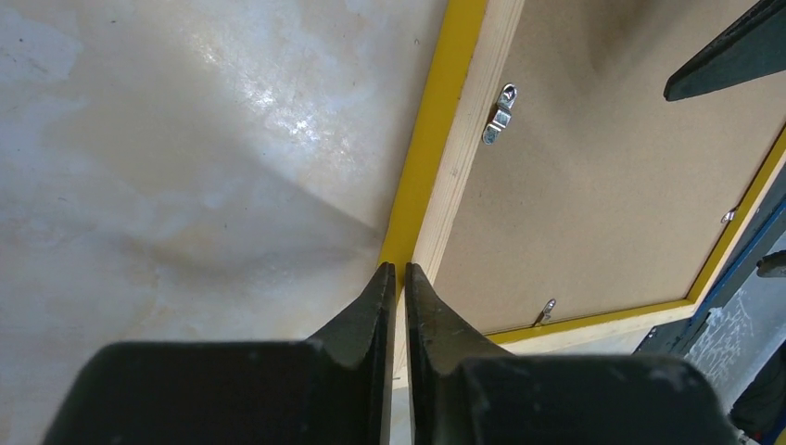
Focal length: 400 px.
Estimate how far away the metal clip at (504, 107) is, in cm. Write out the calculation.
Real size ≈ 2.4 cm
Edges: (489, 144), (514, 85)
Size in pixels = √((514 − 489)² + (144 − 85)²) = 64 px
Depth = focal length × real size / size in pixels = 400 × 2.4 / 64 = 15.0 cm
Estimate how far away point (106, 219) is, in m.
0.111
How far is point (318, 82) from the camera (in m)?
0.125
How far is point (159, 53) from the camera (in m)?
0.102
